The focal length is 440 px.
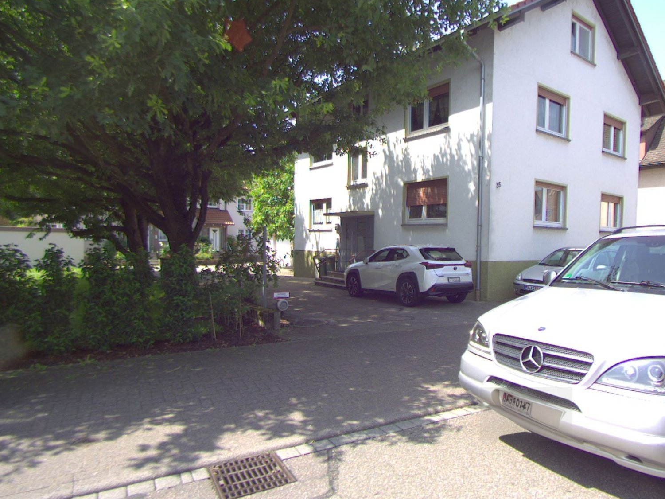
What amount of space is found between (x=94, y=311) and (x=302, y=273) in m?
15.1

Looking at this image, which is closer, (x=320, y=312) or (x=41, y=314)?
(x=41, y=314)

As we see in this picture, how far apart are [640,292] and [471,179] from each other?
9069 mm

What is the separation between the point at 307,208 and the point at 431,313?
1266 centimetres

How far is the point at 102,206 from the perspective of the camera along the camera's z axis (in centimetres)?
1944

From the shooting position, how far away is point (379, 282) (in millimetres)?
11668

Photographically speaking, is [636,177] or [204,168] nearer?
[204,168]

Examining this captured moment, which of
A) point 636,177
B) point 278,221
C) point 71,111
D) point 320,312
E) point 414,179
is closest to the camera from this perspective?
point 71,111

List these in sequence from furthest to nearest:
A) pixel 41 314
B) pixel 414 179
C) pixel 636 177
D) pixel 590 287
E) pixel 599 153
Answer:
pixel 636 177 → pixel 599 153 → pixel 414 179 → pixel 41 314 → pixel 590 287

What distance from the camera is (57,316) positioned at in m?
5.76

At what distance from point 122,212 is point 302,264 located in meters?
7.79

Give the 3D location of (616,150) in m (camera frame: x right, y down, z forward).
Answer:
(11.04, -3.69, 16.20)

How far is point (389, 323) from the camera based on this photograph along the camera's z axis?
7.60 m

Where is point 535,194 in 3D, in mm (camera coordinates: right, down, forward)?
(6548, -1684, 13569)

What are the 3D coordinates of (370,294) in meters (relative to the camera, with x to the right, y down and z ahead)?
(1.11, 1.24, 12.56)

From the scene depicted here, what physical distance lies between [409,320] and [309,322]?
1.82 m

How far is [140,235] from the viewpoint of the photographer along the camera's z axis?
62.4 feet

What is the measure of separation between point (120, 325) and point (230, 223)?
36.0 m

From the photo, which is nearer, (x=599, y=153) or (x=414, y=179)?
(x=414, y=179)

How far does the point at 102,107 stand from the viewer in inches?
170

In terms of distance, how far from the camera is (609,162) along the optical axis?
15571 mm

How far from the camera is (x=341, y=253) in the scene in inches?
674

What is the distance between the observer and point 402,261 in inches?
426
